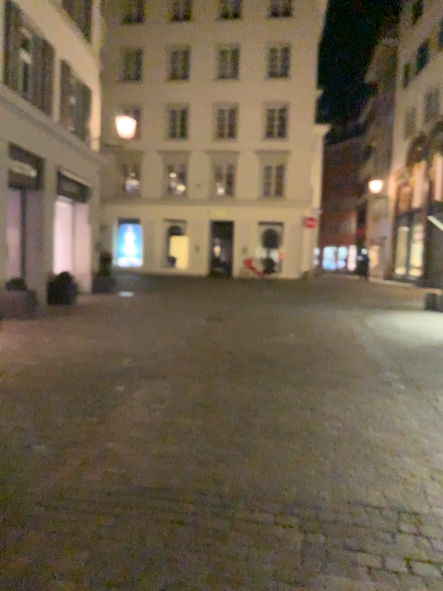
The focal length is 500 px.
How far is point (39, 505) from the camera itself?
2680mm

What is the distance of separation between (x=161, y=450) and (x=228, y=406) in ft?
3.49

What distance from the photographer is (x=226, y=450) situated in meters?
3.45

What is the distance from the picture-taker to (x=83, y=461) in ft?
10.6

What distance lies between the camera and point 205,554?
2.29 meters

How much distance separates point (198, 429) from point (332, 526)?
147 cm

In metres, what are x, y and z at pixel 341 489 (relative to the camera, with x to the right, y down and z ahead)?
(0.72, 1.19, 2.96)

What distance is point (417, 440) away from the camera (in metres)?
3.82

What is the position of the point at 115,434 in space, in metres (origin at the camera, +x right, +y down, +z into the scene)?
(-0.78, 1.07, 3.70)

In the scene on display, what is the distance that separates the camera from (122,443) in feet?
11.6

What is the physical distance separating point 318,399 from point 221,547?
2494 millimetres

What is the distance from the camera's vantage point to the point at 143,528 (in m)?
2.47

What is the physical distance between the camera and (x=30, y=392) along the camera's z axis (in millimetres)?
4570

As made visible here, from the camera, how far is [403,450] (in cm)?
363

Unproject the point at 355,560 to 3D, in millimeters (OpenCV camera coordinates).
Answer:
(622, 1255, 2305)
